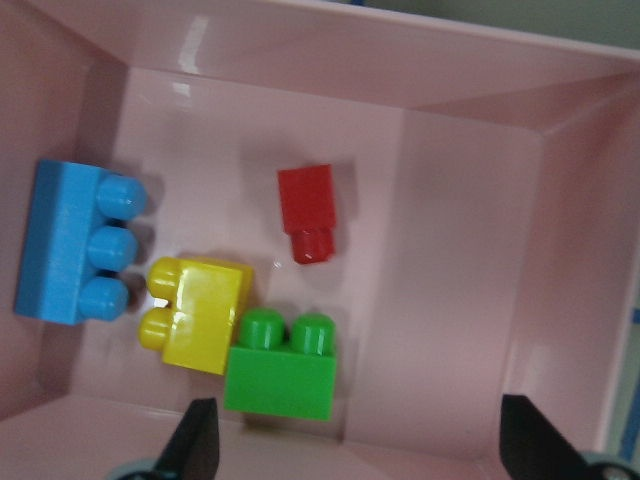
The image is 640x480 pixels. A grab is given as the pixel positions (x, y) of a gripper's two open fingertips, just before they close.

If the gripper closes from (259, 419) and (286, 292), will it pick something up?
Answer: Yes

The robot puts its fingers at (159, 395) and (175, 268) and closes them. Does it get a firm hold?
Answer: No

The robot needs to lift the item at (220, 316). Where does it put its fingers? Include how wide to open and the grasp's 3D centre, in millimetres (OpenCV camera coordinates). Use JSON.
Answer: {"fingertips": [[220, 399], [268, 267]], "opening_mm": 90, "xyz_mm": [-48, 58, 293]}

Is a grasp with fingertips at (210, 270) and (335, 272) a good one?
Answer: No

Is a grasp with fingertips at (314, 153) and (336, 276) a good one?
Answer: Yes

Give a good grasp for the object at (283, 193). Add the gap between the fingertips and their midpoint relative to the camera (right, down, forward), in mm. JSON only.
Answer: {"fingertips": [[269, 221], [353, 211]], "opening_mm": 53, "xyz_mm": [-6, -15, 290]}

